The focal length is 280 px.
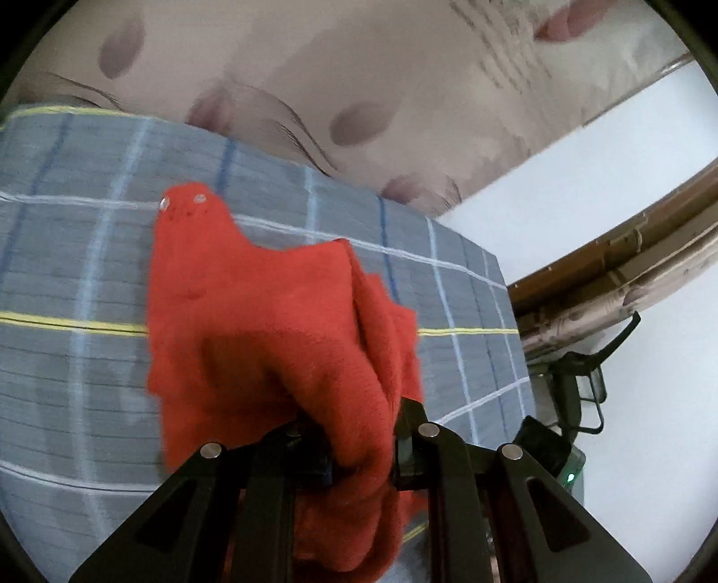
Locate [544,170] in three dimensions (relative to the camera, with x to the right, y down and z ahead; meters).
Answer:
(0.306, -0.218, 0.343)

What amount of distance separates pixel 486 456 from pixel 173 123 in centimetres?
35.2

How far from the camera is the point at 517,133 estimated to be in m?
0.27

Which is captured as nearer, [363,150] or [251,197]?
[251,197]

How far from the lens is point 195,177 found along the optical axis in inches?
8.26

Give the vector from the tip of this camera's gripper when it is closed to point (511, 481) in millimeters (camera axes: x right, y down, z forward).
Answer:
(39, 11, -79)

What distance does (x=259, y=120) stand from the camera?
0.23m

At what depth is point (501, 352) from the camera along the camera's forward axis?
18.24 inches

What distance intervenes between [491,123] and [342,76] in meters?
0.19

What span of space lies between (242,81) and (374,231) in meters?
0.24

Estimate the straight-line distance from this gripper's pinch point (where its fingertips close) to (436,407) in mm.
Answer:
210

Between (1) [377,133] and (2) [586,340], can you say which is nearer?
(1) [377,133]

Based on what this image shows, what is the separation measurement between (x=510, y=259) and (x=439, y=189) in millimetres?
378

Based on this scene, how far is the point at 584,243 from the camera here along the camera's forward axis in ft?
1.95

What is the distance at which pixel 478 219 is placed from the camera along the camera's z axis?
469mm

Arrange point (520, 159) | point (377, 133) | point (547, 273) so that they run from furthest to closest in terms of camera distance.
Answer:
point (547, 273)
point (520, 159)
point (377, 133)

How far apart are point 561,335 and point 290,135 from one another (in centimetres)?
122.1

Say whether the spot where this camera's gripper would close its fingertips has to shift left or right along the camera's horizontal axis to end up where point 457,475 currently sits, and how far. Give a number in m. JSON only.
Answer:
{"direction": "right", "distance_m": 0.025}

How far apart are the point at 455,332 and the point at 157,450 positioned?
377mm

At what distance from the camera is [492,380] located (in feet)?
1.33

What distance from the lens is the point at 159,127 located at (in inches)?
7.20

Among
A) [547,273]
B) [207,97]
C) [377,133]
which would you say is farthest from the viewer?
[547,273]

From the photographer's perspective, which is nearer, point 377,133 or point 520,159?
point 377,133

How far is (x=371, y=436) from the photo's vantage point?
0.240 feet

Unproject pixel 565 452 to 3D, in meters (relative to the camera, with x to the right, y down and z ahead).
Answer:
(0.156, 0.113, 0.141)

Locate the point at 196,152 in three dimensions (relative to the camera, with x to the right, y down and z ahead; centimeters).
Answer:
(-16.3, -15.0, 21.1)

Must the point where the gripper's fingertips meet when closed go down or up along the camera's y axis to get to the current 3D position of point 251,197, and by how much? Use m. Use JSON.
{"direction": "up", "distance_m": 0.138}
